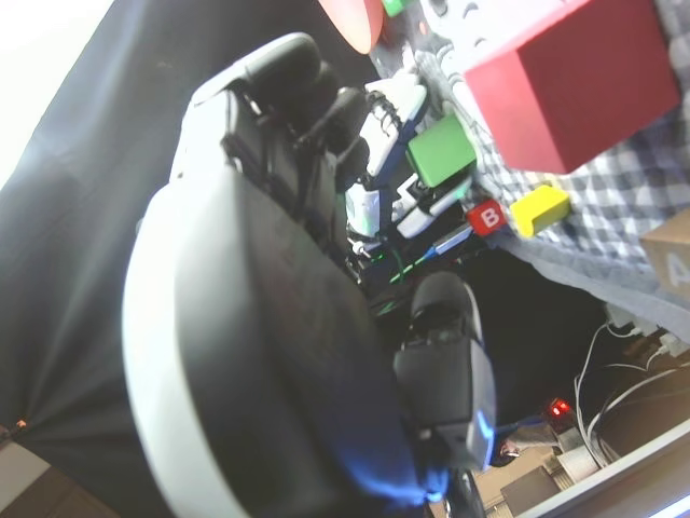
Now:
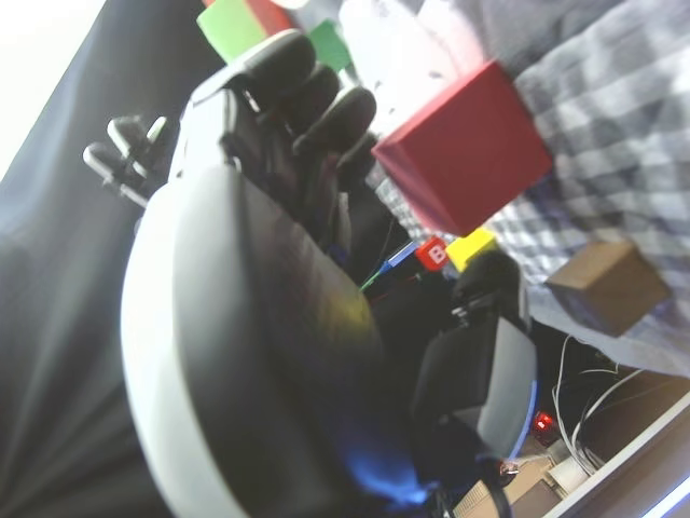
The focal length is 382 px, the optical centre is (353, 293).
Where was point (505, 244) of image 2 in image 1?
[581, 204]
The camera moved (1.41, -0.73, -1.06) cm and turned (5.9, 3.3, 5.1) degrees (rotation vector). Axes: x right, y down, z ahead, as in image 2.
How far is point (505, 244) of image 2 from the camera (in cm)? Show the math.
In image 1: (581, 204)
Lens distortion: too large to triangulate
Depth by eye ≈ 17.6 cm
